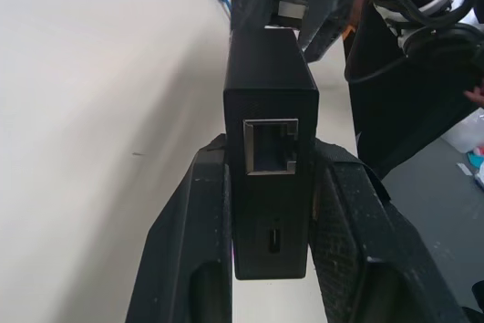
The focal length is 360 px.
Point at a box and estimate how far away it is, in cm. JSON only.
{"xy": [268, 118], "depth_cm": 7.7}
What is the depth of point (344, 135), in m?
0.34
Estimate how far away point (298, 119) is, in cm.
7.6
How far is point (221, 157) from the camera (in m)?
0.08
